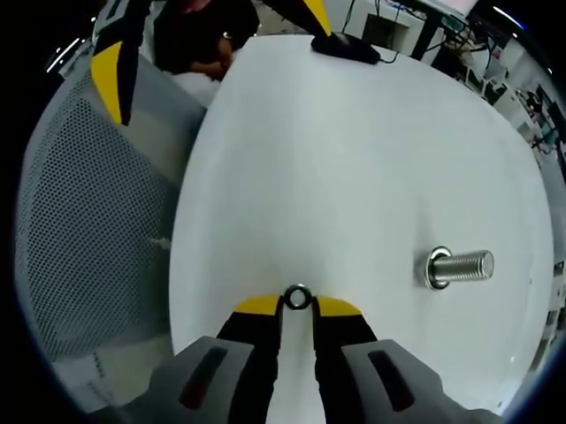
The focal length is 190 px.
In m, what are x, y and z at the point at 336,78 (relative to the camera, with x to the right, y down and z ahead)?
(0.059, -0.174, 0.184)

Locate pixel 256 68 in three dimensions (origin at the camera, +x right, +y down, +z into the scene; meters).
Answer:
(-0.045, -0.201, 0.194)

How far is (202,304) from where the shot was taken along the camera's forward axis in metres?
0.12

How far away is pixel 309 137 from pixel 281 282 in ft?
0.40

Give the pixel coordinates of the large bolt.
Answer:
[455,266]

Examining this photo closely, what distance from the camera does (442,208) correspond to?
138mm

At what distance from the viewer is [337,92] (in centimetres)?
17.6

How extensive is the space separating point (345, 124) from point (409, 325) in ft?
0.62

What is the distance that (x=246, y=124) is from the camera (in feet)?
0.54

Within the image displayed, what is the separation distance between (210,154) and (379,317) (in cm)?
19.8

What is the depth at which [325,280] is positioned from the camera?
0.12 m

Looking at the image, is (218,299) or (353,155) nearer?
(218,299)

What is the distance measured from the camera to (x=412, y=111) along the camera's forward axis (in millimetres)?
171

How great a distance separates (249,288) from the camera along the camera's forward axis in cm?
12.5

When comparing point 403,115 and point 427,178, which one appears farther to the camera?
point 403,115

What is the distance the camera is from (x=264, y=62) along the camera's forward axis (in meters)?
0.20

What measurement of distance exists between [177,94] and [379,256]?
0.25 meters

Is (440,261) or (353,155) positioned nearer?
(440,261)
